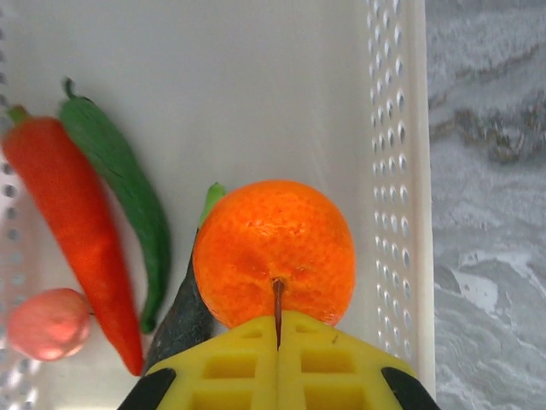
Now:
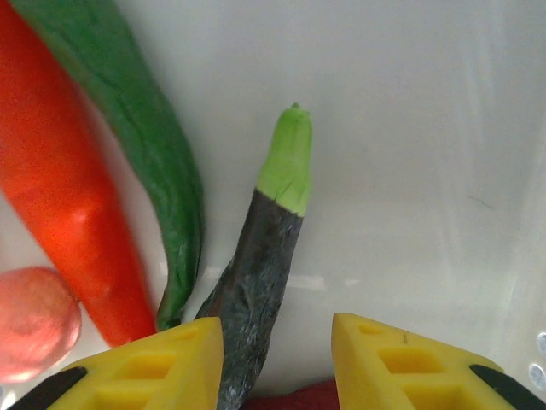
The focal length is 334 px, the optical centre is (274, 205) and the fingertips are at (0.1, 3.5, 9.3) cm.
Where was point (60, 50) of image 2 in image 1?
[93, 160]
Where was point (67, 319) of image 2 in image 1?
[82, 318]
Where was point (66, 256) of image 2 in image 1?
[86, 274]
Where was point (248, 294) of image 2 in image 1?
[194, 298]
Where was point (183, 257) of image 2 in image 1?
[156, 274]
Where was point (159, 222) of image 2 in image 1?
[142, 252]
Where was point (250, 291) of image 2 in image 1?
[195, 296]
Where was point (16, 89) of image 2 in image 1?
[69, 180]
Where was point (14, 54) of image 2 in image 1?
[69, 163]
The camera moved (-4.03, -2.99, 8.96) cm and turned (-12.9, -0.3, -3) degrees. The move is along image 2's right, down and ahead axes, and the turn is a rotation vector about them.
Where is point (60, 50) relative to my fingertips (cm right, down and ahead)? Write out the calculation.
Match in image 1: (93, 160)
Lens distortion: small
With the camera's turn undone = (93, 160) rotated by (12.9, 0.3, 3) degrees = (89, 70)
Parallax in x = 89 − 60 = 29 px
Pixels from centre = 89 − 274 = -185 px
Depth = (focal length × move right − pixels from centre × move ahead) / parallax = (334 × (-4.03) − (-185) × 8.96) / 29 = (-1346.02 − (-1657.6)) / 29 = 311.58 / 29 = 10.7 cm
Right of the camera = (x − centre x) × depth / focal length = (60 − 274) × 10.7 / 334 = -6.9 cm
Down from the camera = (y − centre y) × depth / focal length = (50 − 205) × 10.7 / 334 = -5.0 cm
From the fingertips = (right, down, depth) − fingertips = (-6.9, -5.0, 10.7) − (0.1, 3.5, 9.3) = (-7.0, -8.5, 1.4) cm
Between the fingers? no
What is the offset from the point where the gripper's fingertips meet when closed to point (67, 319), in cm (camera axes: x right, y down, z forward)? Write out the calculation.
Match in image 1: (82, 318)
Lens distortion: small
With the camera's turn undone = (82, 318) rotated by (12.9, 0.3, 3) degrees = (89, 229)
Parallax in y = 229 − 319 = -90 px
Pixels from centre = 229 − 205 = 24 px
Depth = (focal length × move down − pixels from centre × move ahead) / parallax = (334 × (-2.99) − 24 × 8.96) / (-90) = (-998.66 − 215.04) / (-90) = -1213.7 / (-90) = 13.5 cm
Right of the camera = (x − centre x) × depth / focal length = (67 − 274) × 13.5 / 334 = -8.4 cm
Down from the camera = (y − centre y) × depth / focal length = (319 − 205) × 13.5 / 334 = 4.6 cm
From the fingertips = (right, down, depth) − fingertips = (-8.4, 4.6, 13.5) − (0.1, 3.5, 9.3) = (-8.5, 1.1, 4.2) cm
Between the fingers? no
